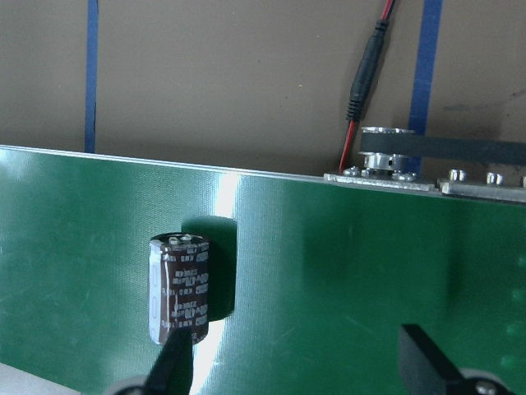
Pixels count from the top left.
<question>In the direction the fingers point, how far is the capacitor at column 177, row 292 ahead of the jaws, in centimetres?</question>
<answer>3.1</answer>
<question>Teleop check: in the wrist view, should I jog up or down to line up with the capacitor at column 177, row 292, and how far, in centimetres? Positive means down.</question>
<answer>-0.9</answer>
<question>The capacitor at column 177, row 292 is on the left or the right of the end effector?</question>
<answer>left</answer>
